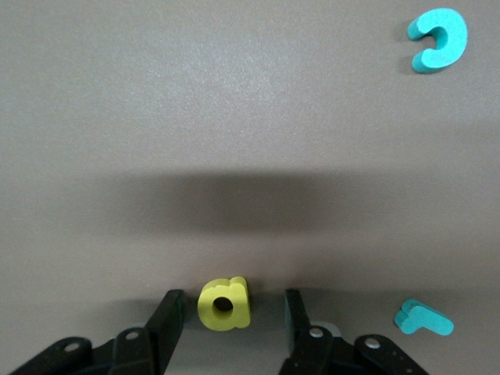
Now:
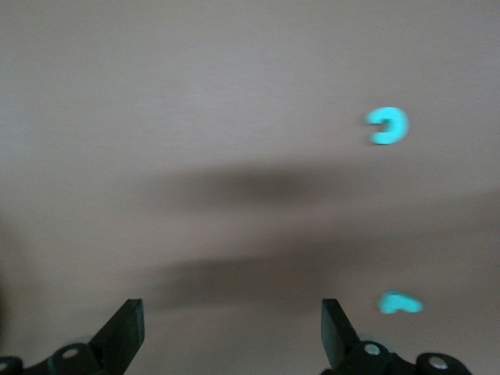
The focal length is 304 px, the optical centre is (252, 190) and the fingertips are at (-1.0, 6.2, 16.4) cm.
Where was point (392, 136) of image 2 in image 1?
[446, 54]
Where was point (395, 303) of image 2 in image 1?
[418, 318]
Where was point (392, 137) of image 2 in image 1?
[446, 56]
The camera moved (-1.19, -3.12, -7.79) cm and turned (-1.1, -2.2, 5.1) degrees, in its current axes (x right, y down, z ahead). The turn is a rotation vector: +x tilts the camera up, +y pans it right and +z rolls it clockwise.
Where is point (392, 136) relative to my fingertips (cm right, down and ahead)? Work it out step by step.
Same point in image 1: (446, 54)
Lens distortion: small
Without the rotation = (446, 54) rotated by (1.1, 2.2, -5.1) degrees = (451, 25)
Shift in y = 25 − 136 = -111 px
Pixels from centre = 25 − 190 = -165 px
Depth = (focal length × move down − pixels from centre × move ahead) ÷ shift = (304 × (-3.12) − (-165) × (-7.79)) ÷ (-111) = (-948.48 − 1285.35) ÷ (-111) = -2233.83 ÷ (-111) = 20.1 cm
Right of the camera = (x − centre x) × depth ÷ focal length = (392 − 252) × 20.1 ÷ 304 = 9.3 cm
Down from the camera = (y − centre y) × depth ÷ focal length = (136 − 190) × 20.1 ÷ 304 = -3.6 cm
From the fingertips = (right, down, depth) − fingertips = (9.3, -3.6, 20.1) − (-1.0, 6.2, 16.4) = (10.3, -9.8, 3.7) cm
Would closing now pinch that exact spot? no
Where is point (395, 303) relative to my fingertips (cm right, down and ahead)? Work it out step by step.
Same point in image 1: (418, 318)
Lens distortion: small
Without the rotation = (418, 318) rotated by (1.1, 2.2, -5.1) degrees = (443, 298)
Shift in x = 443 − 395 = 48 px
Pixels from centre = 443 − 252 = 191 px
Depth = (focal length × move right − pixels from centre × move ahead) ÷ shift = (304 × (-1.19) − 191 × (-7.79)) ÷ 48 = (-361.76 − (-1487.89)) ÷ 48 = 1126.13 ÷ 48 = 23.5 cm
Right of the camera ≈ 11.2 cm
Down from the camera ≈ 8.8 cm
From the fingertips = (right, down, depth) − fingertips = (11.2, 8.8, 23.5) − (-1.0, 6.2, 16.4) = (12.2, 2.6, 7.1) cm
Would closing now pinch that exact spot? no
